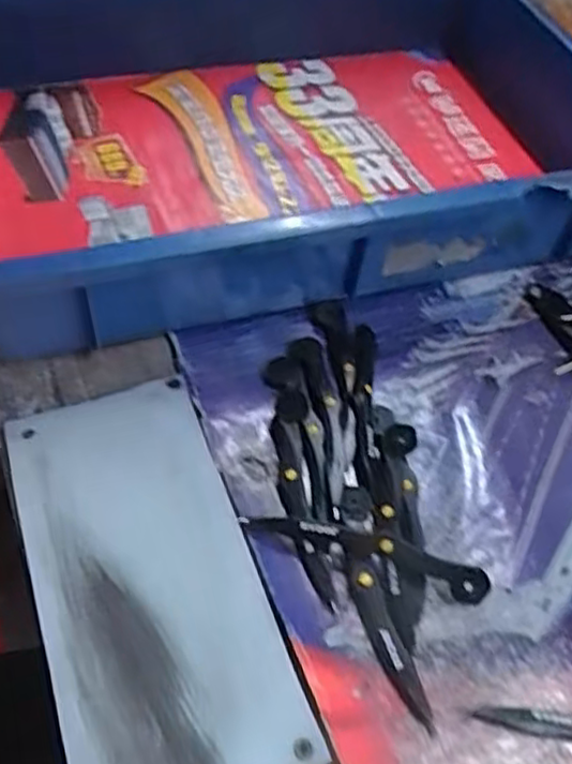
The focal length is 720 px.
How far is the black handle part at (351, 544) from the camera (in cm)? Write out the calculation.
Edge pixels: (249, 517), (485, 596)
Actual size ≈ 11.6 cm
Apparent size = sqrt((485 - 249)^2 + (596 - 517)^2) = 249 px
Distance from the camera = focal length * actual size / apparent size = 720 * 11.6 / 249 = 33.5 cm
